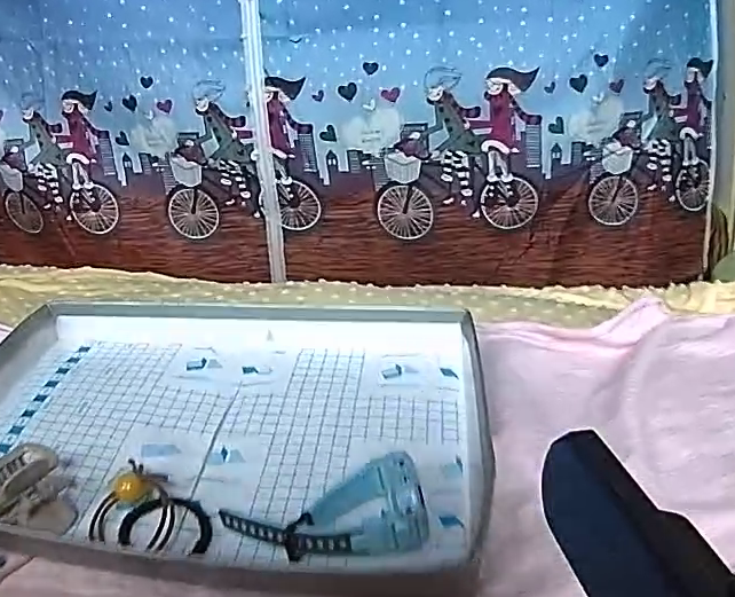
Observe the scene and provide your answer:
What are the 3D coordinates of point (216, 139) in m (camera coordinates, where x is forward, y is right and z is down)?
(1.127, -0.247, -0.263)

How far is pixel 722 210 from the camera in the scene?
1.18m

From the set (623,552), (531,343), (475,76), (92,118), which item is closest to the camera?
(623,552)

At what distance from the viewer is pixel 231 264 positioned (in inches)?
48.59

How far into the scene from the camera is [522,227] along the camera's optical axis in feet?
3.76

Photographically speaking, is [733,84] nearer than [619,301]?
No

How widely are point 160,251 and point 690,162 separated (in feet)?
3.15

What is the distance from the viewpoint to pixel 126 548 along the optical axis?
1.060 ft

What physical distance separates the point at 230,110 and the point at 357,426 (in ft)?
2.59

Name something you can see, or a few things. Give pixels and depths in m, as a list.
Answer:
- beige hair clip [21, 486]: 0.352 m
- pale blue clip [376, 497]: 0.352 m
- yellow bead [128, 485]: 0.377 m
- shallow grey tray [473, 423]: 0.431 m
- pink blanket [719, 469]: 0.370 m
- black comb clip [284, 534]: 0.342 m

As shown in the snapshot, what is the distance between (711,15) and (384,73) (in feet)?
1.91

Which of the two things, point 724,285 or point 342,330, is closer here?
point 342,330

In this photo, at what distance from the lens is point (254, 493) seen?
40.2 cm

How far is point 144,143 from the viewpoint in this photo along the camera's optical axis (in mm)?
1152

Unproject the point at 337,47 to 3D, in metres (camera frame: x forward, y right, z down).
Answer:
(1.044, -0.040, -0.386)

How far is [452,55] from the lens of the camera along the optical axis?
40.55 inches

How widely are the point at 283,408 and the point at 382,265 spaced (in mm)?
741

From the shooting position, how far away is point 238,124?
111.1cm
